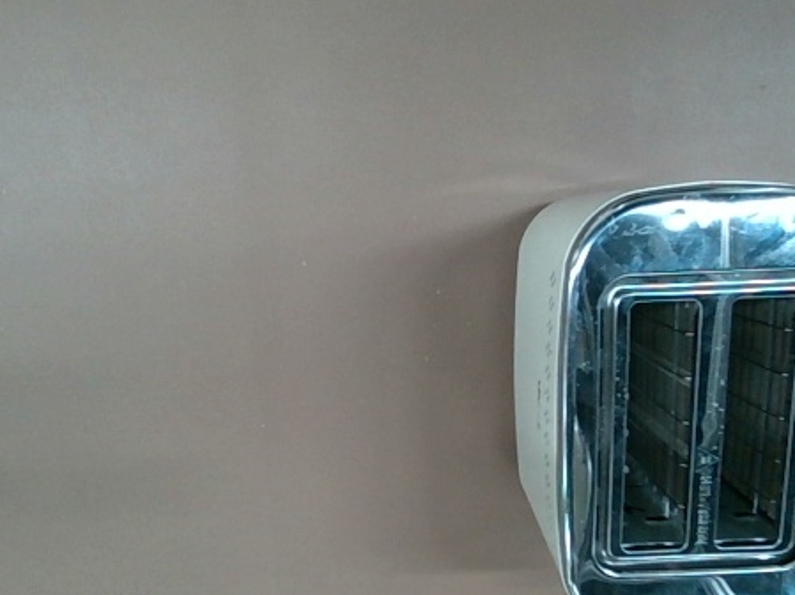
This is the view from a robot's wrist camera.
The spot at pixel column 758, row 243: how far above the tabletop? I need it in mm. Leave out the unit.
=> 182
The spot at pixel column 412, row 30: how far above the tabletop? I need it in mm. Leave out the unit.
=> 0
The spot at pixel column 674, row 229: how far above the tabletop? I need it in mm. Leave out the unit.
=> 182
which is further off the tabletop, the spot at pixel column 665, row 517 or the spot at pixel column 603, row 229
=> spot at pixel column 603, row 229
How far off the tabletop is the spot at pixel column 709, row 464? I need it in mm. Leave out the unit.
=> 178
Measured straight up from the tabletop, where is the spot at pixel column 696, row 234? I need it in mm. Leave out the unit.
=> 182
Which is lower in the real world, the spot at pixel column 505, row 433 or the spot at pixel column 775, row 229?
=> spot at pixel column 505, row 433
